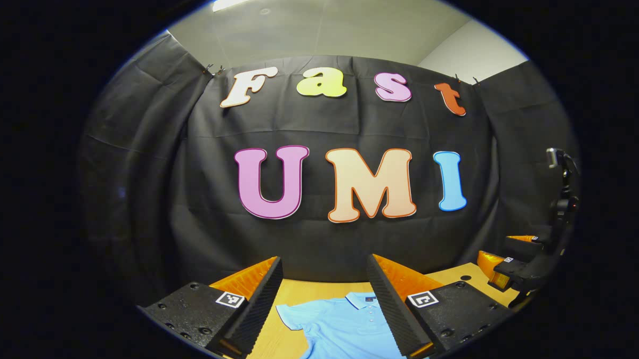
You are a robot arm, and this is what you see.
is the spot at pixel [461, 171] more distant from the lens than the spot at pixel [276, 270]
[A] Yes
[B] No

A

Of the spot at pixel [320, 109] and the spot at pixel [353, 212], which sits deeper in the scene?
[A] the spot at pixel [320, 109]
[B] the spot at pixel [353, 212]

A

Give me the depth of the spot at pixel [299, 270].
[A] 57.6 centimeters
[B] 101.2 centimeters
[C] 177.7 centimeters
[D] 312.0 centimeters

A

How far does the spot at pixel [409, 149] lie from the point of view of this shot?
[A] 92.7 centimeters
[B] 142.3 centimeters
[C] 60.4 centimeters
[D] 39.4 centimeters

C

